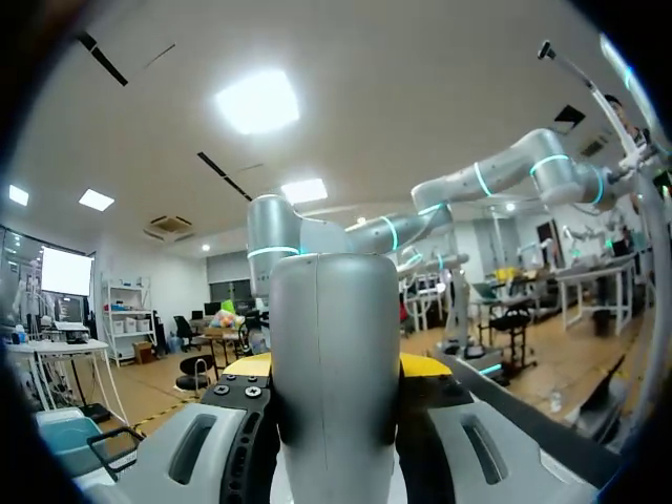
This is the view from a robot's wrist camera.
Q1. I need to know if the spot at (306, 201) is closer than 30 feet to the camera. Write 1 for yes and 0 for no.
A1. 1

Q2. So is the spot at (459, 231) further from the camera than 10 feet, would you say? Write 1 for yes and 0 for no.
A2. 1

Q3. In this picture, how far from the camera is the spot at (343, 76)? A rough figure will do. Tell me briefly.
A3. 4 feet, roughly.

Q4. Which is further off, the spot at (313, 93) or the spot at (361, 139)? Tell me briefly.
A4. The spot at (361, 139) lies farther out.

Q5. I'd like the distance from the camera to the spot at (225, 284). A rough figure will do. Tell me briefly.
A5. 17 feet or so.

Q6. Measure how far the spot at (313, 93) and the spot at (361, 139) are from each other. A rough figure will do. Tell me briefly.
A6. About 3 feet apart.

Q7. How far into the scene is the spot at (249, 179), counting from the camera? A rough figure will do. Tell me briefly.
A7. Depth: 9 feet.

